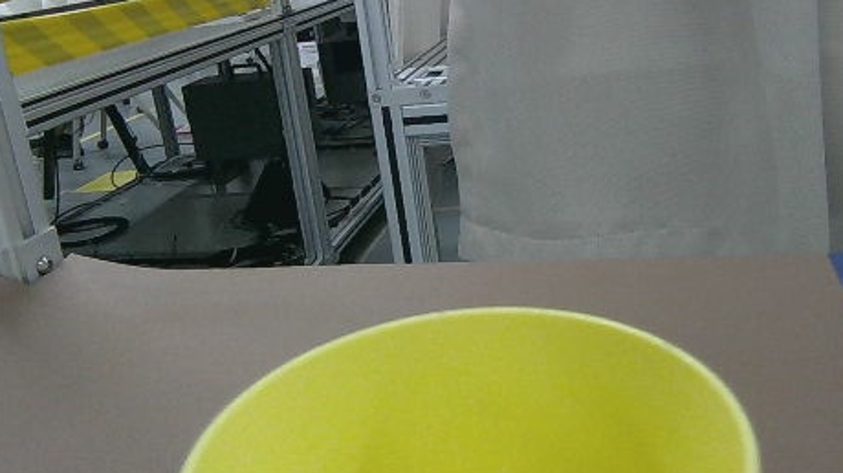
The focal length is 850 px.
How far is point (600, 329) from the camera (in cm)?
14.1
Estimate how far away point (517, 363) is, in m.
0.152
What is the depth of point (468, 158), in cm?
97.3
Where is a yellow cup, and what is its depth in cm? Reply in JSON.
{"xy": [464, 446], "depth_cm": 15.8}
